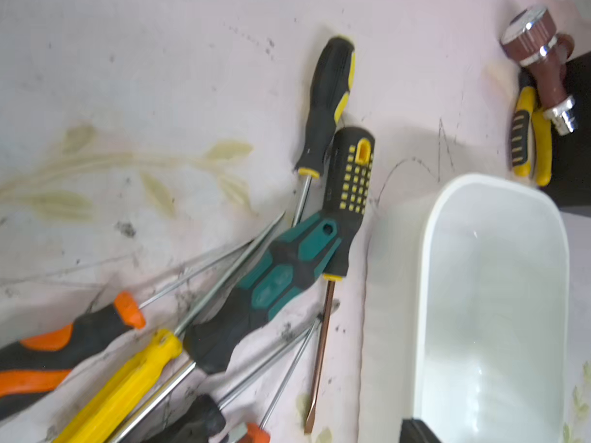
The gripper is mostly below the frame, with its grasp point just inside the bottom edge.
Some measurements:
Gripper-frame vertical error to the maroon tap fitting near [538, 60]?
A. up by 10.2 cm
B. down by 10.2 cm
A
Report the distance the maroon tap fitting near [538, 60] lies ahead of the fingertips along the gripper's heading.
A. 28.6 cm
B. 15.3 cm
A
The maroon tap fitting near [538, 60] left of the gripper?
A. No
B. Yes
A
